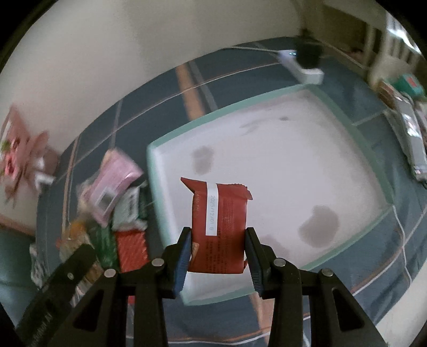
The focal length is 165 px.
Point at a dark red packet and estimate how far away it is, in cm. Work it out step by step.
Position in the image: (220, 224)
Edges: (209, 274), (216, 183)
Span in pixels = sqrt((216 - 209)^2 + (274 - 183)^2) = 91 px
Physical span: about 6.5 cm
Depth = focal length * physical span / span in pixels = 165 * 6.5 / 91 = 11.8 cm
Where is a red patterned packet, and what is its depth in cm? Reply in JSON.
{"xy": [132, 247], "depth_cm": 20.3}
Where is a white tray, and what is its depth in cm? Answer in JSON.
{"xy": [334, 166], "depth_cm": 17.8}
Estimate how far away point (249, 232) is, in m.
0.106
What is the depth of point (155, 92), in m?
0.338
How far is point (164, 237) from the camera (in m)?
0.177
